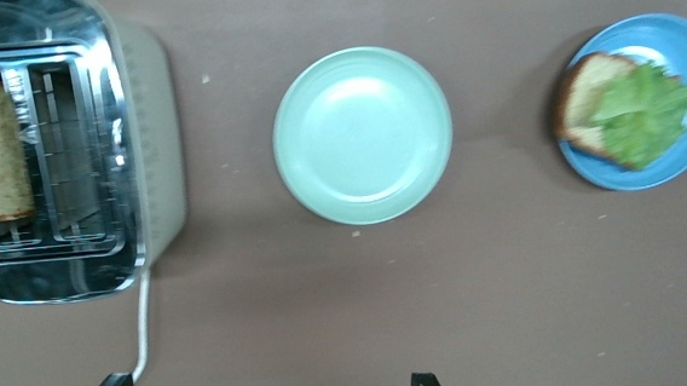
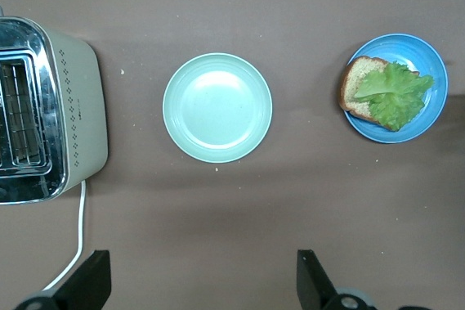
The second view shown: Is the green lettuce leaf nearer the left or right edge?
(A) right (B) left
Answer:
A
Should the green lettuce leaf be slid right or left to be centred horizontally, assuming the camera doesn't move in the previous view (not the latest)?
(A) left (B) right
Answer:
A
